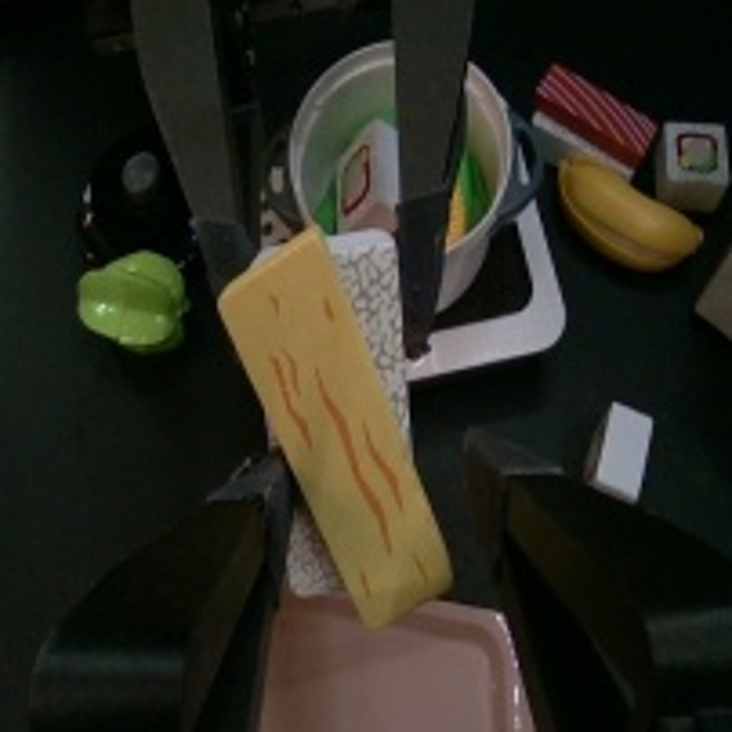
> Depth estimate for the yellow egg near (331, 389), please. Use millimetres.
129 millimetres
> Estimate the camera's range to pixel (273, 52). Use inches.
18.7 inches
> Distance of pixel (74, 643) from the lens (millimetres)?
71 millimetres
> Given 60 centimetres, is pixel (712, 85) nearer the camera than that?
yes
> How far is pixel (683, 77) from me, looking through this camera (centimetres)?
43.7 centimetres
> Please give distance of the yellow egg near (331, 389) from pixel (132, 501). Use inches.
10.3 inches
